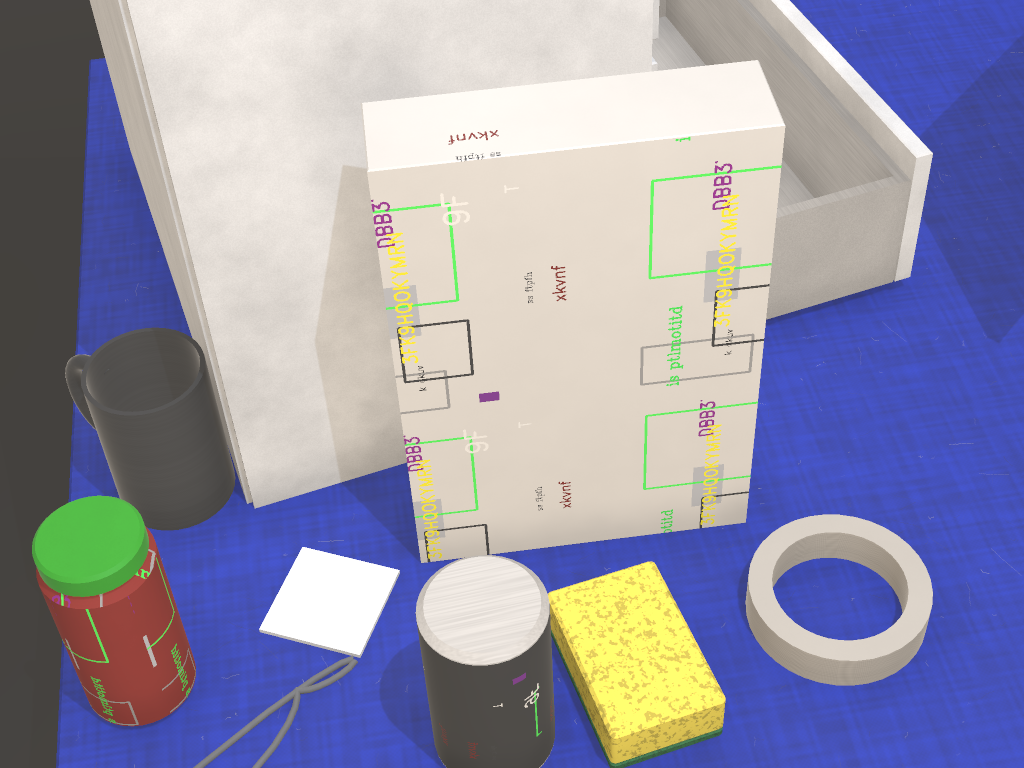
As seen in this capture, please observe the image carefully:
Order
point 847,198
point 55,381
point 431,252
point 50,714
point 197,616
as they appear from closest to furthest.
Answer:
1. point 431,252
2. point 197,616
3. point 847,198
4. point 50,714
5. point 55,381

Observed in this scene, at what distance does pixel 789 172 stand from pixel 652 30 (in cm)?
35.4

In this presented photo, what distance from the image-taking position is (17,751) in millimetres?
1632

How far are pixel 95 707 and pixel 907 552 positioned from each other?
1.526ft

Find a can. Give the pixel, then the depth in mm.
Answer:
[488, 663], 746 mm

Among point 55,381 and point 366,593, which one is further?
point 55,381

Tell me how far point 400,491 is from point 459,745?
21.5cm

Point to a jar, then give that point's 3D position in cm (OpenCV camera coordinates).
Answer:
[114, 609], at (-20.0, 11.4, 78.9)

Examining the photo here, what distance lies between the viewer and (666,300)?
809 mm

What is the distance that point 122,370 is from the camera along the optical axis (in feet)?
3.123

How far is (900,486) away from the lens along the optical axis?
3.165 feet

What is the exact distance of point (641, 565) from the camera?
0.888 meters

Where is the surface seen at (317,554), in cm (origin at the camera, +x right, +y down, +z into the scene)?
(-11.7, 10.3, 94.4)

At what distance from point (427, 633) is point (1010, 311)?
0.521 metres

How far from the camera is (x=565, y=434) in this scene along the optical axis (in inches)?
34.36

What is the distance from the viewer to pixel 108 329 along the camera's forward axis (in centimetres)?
109.5

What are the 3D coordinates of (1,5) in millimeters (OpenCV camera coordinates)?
(-865, -642, 2653)

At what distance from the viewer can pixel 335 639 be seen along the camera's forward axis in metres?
0.900

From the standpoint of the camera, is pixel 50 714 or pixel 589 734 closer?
pixel 589 734
